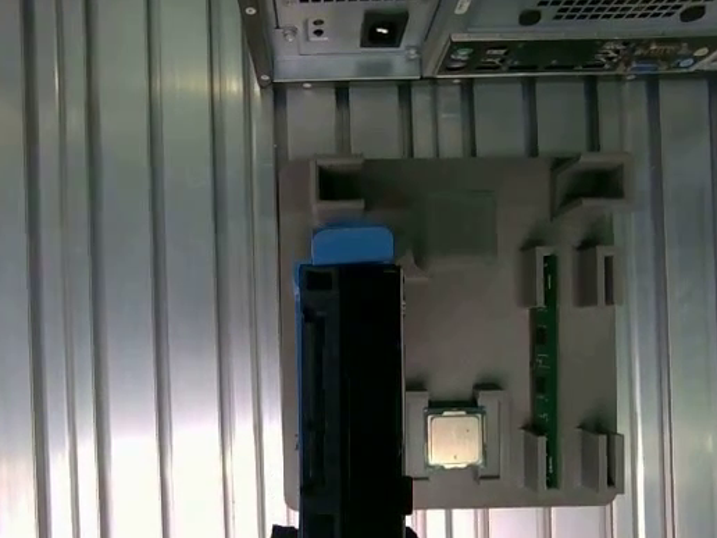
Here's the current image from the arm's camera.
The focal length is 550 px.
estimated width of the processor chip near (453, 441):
3.3 cm.
